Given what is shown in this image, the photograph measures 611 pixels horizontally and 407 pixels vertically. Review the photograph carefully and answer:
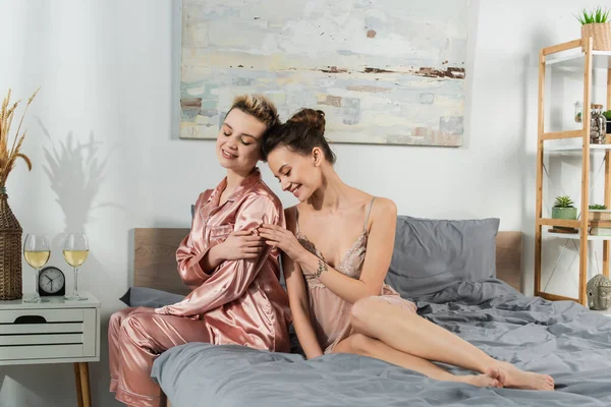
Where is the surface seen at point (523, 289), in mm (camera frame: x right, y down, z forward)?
(1069, 421, 3555)

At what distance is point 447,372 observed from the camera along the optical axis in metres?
1.66

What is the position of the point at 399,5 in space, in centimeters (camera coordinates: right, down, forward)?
(43, -91, 335)

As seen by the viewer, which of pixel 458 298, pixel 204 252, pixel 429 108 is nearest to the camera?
pixel 204 252

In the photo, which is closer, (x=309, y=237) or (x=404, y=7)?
(x=309, y=237)

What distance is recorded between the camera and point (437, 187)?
344 centimetres

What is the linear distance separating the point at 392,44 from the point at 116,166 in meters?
1.36

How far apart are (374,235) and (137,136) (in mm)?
1357

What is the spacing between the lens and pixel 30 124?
2926 mm

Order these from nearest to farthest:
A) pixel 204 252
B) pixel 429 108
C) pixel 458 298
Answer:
pixel 204 252
pixel 458 298
pixel 429 108

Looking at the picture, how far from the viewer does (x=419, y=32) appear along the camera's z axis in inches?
133

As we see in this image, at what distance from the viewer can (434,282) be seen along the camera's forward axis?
116 inches

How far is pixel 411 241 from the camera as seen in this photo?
302cm

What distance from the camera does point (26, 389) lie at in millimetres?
2934

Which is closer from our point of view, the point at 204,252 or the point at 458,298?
the point at 204,252

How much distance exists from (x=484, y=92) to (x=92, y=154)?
1.85 meters

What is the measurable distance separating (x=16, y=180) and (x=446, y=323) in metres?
1.76

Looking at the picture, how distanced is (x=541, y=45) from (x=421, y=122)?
0.76m

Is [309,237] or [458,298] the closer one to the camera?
[309,237]

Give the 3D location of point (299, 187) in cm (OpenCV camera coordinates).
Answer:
(-2, -5, 213)

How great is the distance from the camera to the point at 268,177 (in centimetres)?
319

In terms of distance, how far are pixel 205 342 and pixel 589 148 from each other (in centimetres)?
203

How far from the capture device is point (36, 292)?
104 inches
